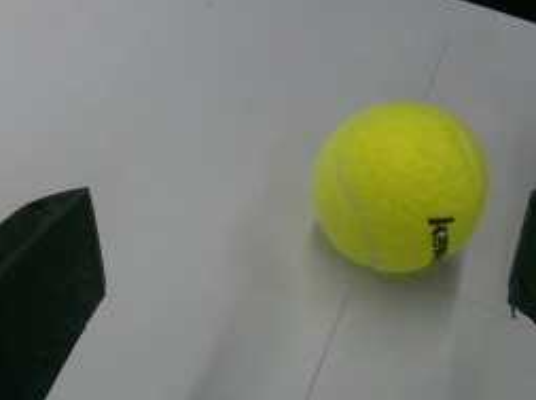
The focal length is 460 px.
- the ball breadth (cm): 6.4
